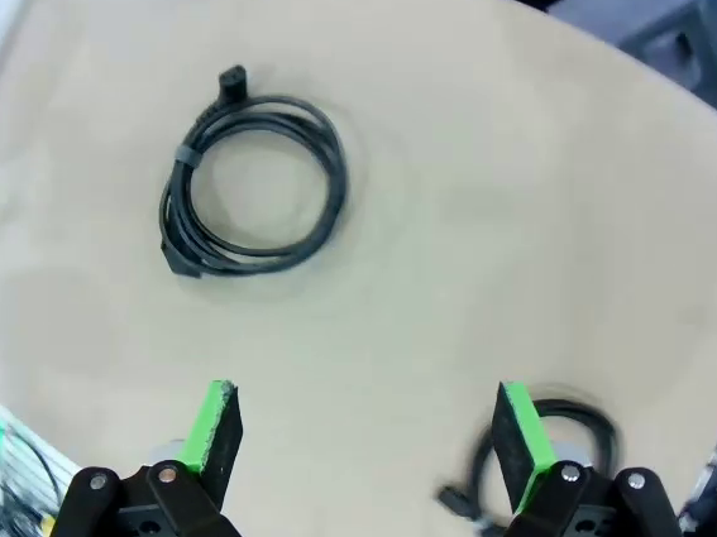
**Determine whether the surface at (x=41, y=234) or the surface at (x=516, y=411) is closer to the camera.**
The surface at (x=516, y=411).

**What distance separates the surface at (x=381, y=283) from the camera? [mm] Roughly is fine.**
Roughly 371 millimeters.

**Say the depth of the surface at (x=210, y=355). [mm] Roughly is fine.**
Roughly 389 millimeters.

